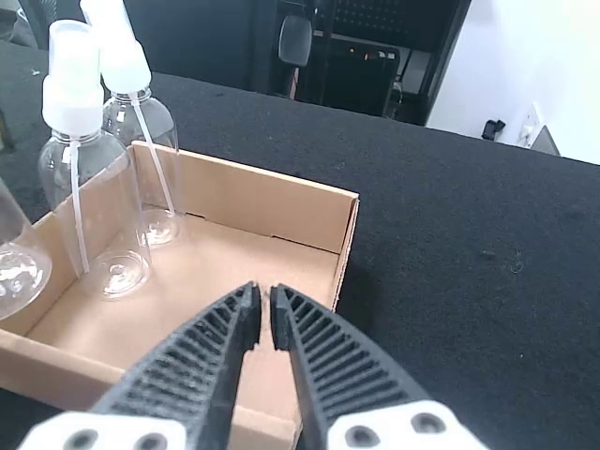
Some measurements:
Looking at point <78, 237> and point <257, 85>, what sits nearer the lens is point <78, 237>.
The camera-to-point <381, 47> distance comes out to 159.0cm.
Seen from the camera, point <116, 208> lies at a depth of 21.9cm.
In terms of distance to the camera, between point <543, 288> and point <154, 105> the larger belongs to point <543, 288>.
